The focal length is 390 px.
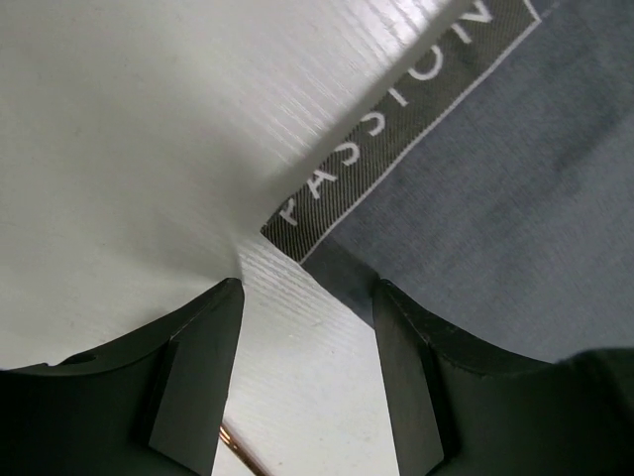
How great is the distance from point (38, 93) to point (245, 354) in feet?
0.39

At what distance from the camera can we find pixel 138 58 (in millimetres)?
108

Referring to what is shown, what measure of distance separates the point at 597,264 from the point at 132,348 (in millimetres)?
187

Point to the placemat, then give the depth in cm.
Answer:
(475,178), 14.1 cm

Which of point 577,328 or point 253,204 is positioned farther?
point 577,328

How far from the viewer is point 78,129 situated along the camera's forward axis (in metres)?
0.12

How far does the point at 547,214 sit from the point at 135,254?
15.8 centimetres

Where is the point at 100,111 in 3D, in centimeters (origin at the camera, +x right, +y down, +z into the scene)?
(-6.5, -3.9, 11.4)

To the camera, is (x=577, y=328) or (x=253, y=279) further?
(x=577, y=328)

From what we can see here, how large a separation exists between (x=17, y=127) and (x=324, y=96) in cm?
9.1

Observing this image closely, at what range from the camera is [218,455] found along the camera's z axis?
0.20 meters

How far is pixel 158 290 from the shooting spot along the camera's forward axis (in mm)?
146

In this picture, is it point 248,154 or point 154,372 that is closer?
point 154,372

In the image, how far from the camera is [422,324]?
0.10 m

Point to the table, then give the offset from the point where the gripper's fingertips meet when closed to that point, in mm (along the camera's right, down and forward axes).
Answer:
(119, 119), offset (-54, -53, -34)

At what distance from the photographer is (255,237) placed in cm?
14.1

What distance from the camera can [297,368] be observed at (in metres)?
0.18

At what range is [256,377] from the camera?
0.580 feet

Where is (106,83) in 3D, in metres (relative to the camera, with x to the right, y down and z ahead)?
(-0.061, -0.046, 0.110)
